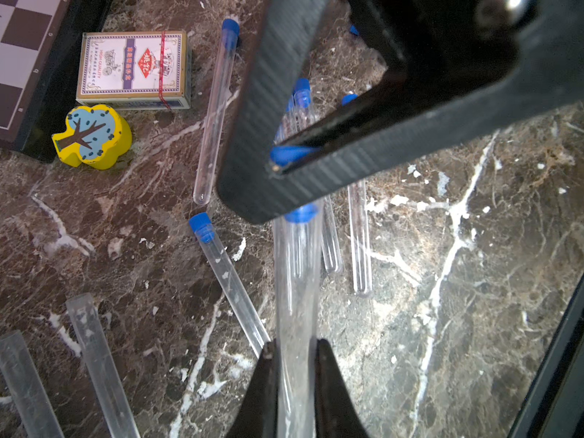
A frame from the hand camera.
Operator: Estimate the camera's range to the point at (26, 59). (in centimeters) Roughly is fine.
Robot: 19 centimeters
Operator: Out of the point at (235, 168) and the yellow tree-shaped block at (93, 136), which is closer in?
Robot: The point at (235, 168)
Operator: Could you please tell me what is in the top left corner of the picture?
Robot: It is part of a checkered board with a dark edge.
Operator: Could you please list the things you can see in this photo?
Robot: There are clear tubes, many with blue caps, a small printed box, a yellow block with a tree design, part of a checkered board and dark gripper parts, all over a brown marbled surface.
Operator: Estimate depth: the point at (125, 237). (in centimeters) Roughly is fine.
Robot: 20 centimeters
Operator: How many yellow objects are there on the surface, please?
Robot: Just one.
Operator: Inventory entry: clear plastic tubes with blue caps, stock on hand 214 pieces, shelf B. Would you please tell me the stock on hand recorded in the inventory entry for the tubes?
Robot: The recorded stock on hand is 214 pieces.
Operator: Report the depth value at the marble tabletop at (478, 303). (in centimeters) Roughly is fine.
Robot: 21 centimeters
